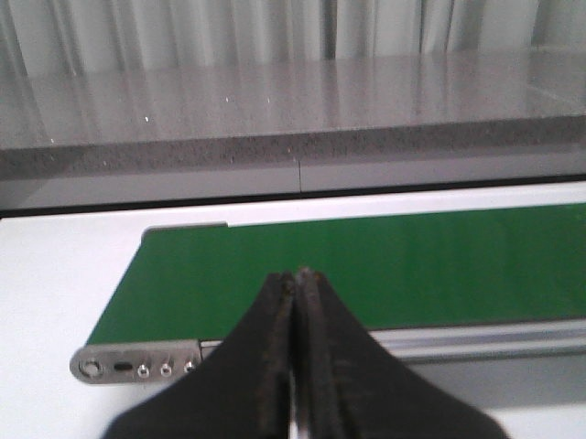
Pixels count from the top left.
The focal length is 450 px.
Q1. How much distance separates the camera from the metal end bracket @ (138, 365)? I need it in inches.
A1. About 11.0 inches from the camera.

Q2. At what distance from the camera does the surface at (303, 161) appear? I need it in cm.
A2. Looks like 59.7 centimetres.

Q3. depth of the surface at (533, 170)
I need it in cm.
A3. Roughly 62.0 centimetres from the viewpoint.

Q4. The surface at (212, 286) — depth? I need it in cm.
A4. Approximately 33.3 centimetres.

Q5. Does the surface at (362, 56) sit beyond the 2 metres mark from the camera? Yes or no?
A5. no

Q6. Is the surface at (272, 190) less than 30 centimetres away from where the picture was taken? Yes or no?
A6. no

